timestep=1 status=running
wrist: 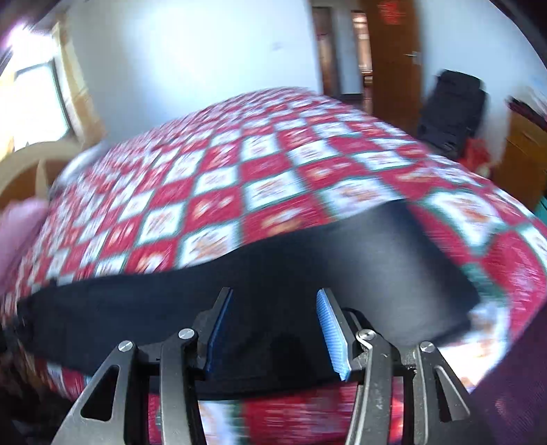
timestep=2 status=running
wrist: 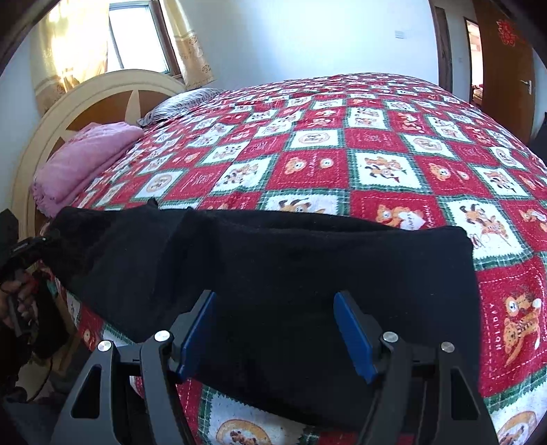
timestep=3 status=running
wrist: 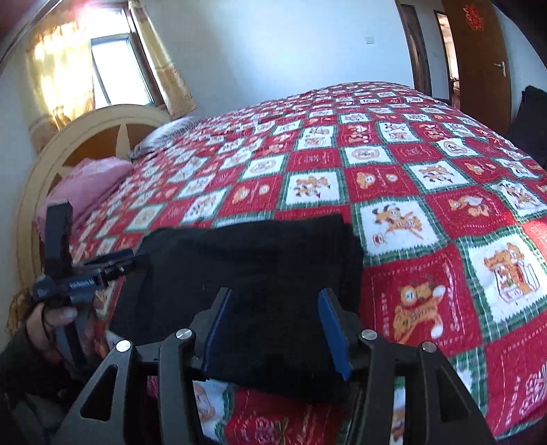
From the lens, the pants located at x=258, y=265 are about 18.0 centimetres away.
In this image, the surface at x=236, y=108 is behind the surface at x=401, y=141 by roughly 192.6 centimetres.
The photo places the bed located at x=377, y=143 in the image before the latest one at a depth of 28.3 centimetres.
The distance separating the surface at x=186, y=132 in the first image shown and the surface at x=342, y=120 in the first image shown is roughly 63.1 centimetres.
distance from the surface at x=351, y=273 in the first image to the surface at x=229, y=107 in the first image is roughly 116.4 centimetres
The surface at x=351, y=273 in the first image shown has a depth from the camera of 14.4 centimetres.
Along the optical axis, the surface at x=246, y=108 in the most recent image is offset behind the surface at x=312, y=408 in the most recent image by 121.6 centimetres.
